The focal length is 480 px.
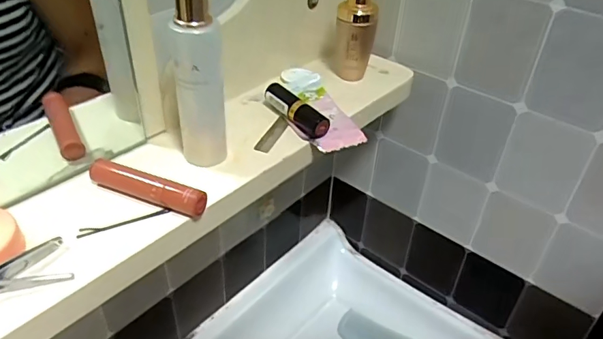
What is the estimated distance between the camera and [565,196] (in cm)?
48.3

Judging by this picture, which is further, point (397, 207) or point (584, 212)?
point (397, 207)

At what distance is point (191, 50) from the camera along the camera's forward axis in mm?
308

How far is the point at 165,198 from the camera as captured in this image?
0.318m

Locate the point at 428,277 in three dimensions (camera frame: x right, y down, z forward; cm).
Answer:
(17.7, 15.0, 66.4)

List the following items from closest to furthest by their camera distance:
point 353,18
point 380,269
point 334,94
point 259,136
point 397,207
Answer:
point 259,136 < point 353,18 < point 334,94 < point 397,207 < point 380,269

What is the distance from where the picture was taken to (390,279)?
0.712 m

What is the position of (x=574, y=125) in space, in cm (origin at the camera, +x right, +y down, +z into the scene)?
(25.1, -4.0, 44.3)

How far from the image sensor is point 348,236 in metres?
0.741

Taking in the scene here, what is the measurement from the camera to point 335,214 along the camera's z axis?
73.9cm

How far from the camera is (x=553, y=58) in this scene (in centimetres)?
42.3

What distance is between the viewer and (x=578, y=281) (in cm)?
51.0

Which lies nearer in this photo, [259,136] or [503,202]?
[259,136]

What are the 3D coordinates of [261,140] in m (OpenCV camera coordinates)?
(-0.033, -0.024, 0.392)

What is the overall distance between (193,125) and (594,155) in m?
0.366

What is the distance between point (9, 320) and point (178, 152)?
6.55 inches

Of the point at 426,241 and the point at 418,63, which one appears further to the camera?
the point at 426,241

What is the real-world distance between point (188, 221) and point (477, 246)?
1.281 feet

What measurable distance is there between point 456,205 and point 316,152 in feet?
0.804

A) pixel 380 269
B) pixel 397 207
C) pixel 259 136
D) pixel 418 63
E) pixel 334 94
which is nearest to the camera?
pixel 259 136

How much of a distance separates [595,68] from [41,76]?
71.0 centimetres

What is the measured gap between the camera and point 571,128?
0.446m

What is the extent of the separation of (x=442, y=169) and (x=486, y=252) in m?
0.114
